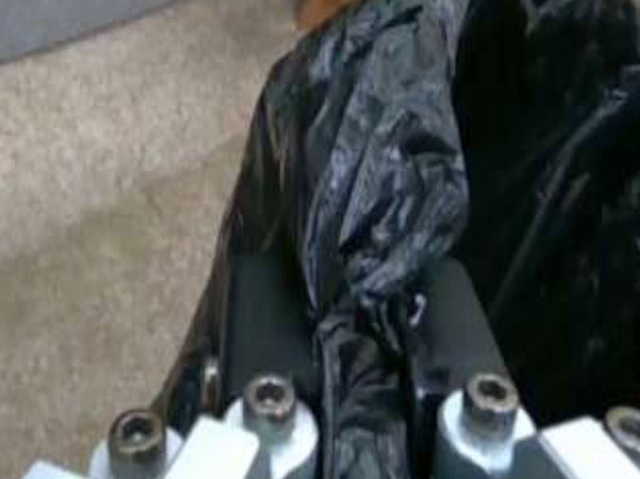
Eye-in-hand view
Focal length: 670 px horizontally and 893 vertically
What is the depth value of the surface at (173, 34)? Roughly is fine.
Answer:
0.62 m
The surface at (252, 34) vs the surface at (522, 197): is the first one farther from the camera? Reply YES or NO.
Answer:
YES
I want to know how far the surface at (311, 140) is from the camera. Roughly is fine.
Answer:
0.13 m
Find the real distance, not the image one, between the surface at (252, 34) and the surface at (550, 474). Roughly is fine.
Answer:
0.66 m
